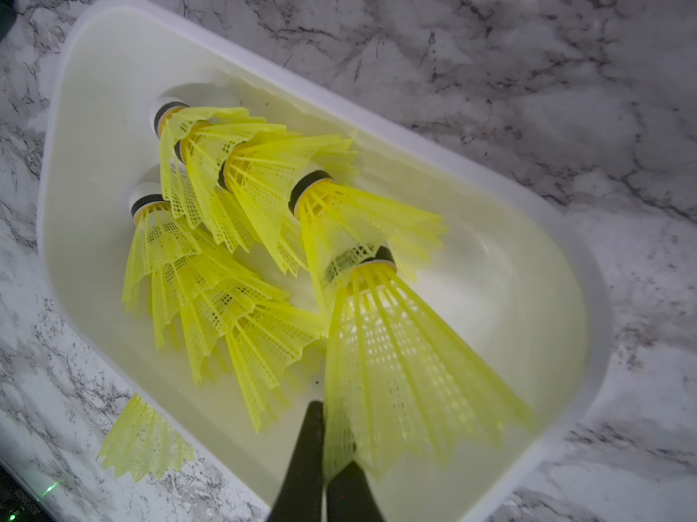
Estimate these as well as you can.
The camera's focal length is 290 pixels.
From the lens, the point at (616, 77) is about 0.127 m away.
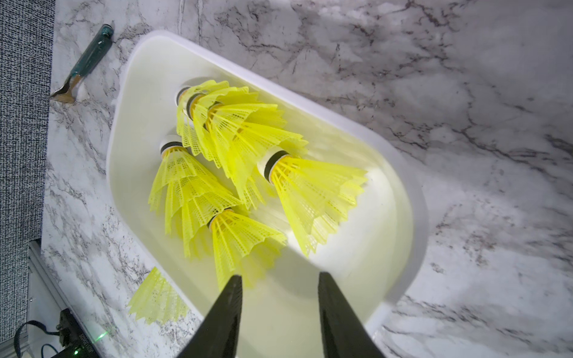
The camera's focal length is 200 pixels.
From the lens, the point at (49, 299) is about 0.452 m away.
